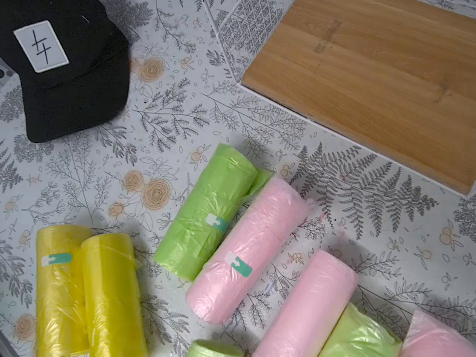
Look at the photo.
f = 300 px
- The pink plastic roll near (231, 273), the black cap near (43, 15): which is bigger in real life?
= black cap
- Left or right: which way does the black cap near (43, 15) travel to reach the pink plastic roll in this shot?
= right
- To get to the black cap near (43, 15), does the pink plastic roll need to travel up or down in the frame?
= up
